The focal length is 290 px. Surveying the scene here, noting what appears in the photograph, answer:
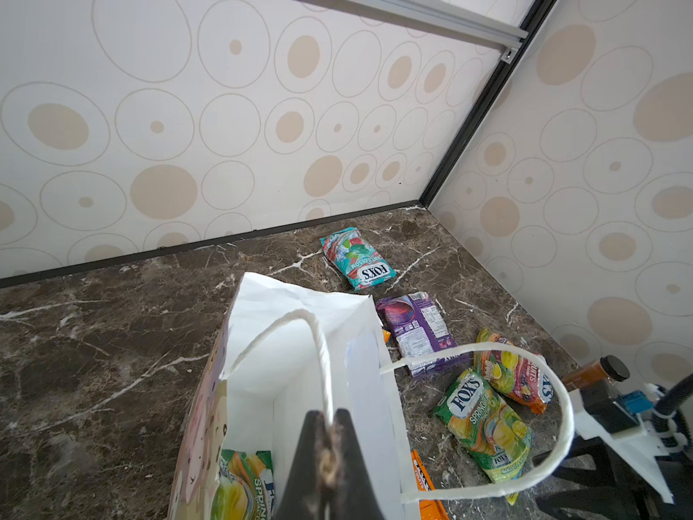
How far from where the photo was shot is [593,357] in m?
0.738

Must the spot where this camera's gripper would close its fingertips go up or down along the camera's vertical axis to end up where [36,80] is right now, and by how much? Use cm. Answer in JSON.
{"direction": "up", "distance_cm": 24.4}

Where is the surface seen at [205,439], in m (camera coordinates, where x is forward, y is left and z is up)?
(0.168, 0.085, -0.101)

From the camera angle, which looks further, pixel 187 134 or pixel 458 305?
pixel 458 305

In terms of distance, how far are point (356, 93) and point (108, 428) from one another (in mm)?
635

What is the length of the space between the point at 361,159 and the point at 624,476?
0.636 metres

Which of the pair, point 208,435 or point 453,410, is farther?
point 453,410

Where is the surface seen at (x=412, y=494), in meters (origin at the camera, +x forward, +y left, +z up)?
(0.192, -0.042, -0.142)

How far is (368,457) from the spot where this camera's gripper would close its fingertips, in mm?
140

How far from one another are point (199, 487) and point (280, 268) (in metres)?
0.445

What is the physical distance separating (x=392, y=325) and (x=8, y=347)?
1.882 feet

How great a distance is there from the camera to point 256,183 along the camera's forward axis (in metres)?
0.586

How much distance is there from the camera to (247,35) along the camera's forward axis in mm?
398

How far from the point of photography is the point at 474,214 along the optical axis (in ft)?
2.941

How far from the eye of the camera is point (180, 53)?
0.368 m

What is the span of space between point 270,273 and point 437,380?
0.368 m

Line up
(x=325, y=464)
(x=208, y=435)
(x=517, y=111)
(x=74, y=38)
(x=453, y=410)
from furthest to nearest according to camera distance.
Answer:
(x=517, y=111)
(x=453, y=410)
(x=74, y=38)
(x=208, y=435)
(x=325, y=464)

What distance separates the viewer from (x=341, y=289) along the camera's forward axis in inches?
23.85

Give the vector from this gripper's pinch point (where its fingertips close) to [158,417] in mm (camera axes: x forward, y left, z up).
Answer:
(270, 240, -142)

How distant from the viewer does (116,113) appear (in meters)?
0.371

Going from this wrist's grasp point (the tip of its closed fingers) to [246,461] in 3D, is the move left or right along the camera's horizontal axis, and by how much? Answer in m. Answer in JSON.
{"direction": "left", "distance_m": 0.114}

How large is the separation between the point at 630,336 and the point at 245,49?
0.924 metres

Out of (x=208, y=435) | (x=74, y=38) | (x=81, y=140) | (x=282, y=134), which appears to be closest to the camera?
(x=208, y=435)

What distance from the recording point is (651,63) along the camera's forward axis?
0.576 meters

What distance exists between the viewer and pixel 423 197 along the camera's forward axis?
3.235 ft

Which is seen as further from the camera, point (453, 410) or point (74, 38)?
point (453, 410)

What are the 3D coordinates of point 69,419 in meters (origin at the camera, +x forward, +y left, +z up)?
(0.330, 0.340, -0.183)
